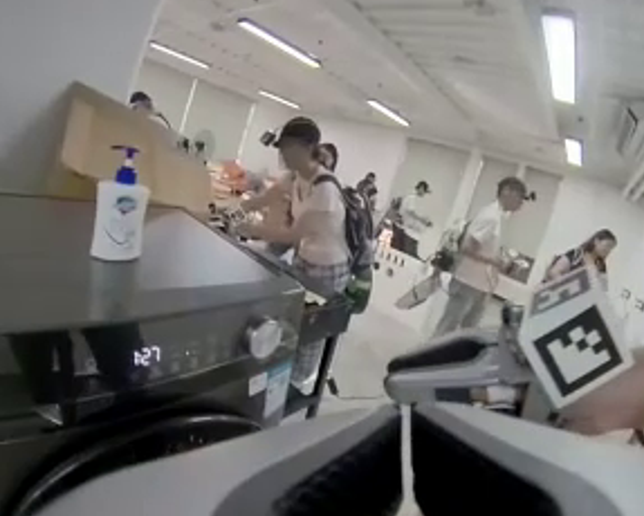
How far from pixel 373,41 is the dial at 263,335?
Best guess: 367 cm.
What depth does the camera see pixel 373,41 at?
Close to 319 cm.
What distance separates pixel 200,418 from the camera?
47 cm from the camera.
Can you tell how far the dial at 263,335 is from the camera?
Around 53 cm.
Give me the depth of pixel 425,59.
Approximately 339 cm.
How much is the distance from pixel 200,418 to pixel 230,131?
Estimated: 571 cm.
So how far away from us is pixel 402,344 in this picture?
Somewhere near 306 cm.
